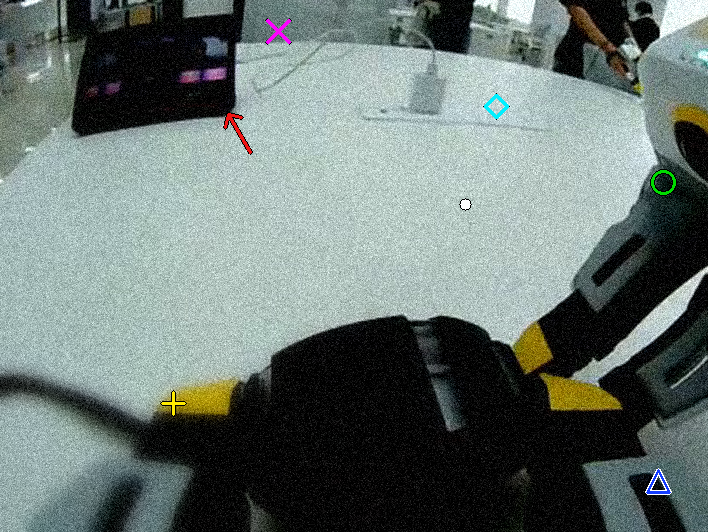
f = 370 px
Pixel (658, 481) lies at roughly 45 millimeters from the camera.
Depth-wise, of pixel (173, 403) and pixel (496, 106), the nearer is pixel (173, 403).
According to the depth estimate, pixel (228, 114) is 414 millimeters from the camera.
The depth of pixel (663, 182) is 100 millimeters.
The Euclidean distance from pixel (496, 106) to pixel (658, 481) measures 621 millimeters.
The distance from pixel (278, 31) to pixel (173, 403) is 1074 millimeters.
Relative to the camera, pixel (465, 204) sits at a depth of 296 millimeters.
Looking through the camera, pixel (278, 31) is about 883 millimeters away.
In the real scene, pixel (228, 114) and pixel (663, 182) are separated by 449 millimeters, point to point.
